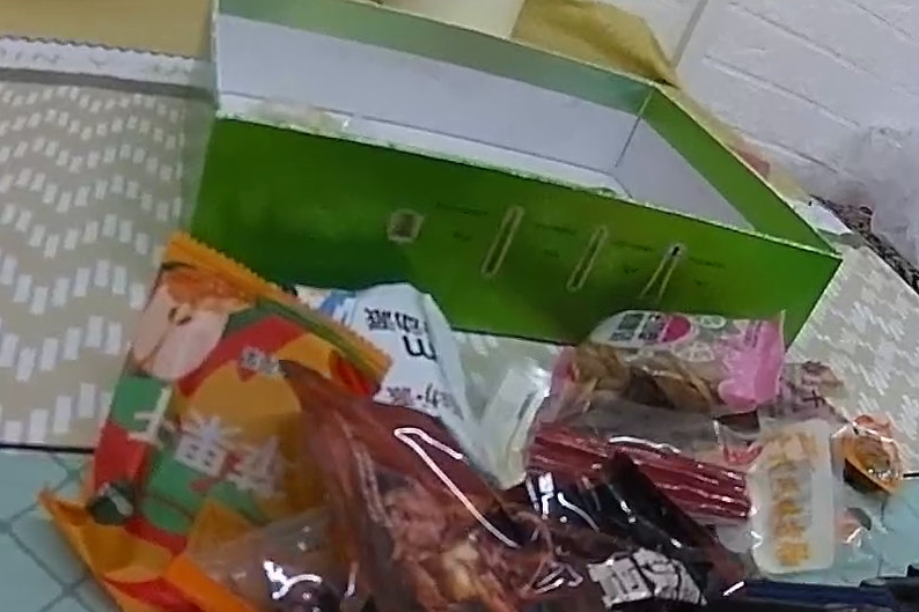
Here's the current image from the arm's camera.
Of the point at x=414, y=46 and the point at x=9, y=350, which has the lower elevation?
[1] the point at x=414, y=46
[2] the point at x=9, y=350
[2]
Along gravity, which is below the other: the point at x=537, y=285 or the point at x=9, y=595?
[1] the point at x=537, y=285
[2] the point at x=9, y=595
[2]
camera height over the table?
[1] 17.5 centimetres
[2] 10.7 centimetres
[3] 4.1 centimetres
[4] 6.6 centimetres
[1]
